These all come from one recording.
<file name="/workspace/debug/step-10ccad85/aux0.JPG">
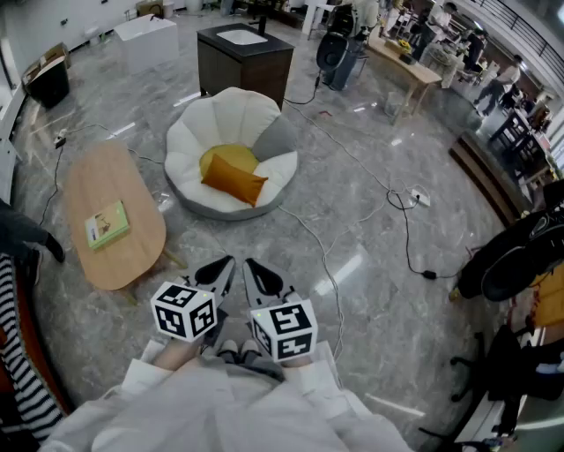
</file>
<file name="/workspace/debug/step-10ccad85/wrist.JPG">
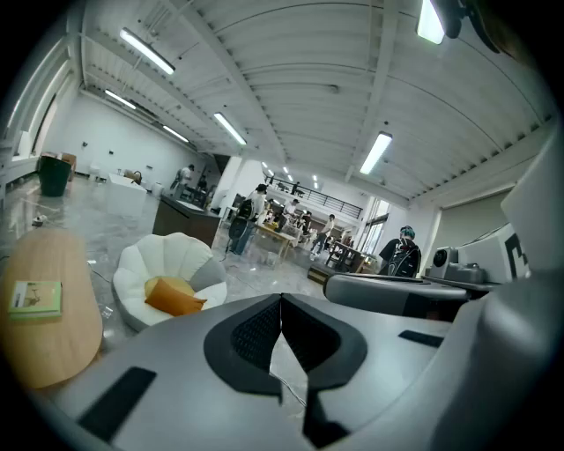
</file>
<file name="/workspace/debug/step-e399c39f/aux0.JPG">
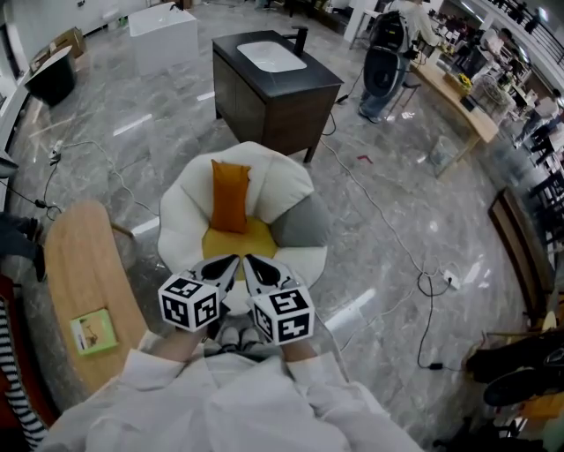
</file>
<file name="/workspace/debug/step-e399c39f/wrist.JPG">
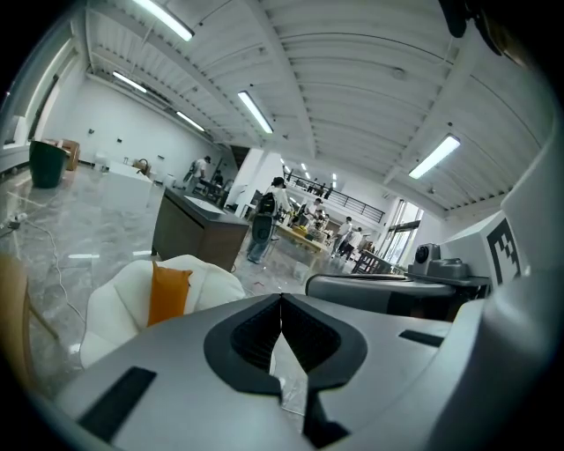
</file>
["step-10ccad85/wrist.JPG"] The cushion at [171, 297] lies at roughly 0.65 metres from the camera.
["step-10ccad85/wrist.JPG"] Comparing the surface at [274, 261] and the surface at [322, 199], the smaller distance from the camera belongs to the surface at [274, 261].
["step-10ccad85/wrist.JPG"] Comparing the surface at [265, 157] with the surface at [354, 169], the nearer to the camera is the surface at [354, 169].
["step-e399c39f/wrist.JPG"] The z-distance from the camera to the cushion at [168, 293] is 0.42 metres.
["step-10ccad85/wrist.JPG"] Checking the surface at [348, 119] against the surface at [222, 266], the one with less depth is the surface at [222, 266].
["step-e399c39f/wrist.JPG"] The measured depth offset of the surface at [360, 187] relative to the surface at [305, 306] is 4.05 metres.
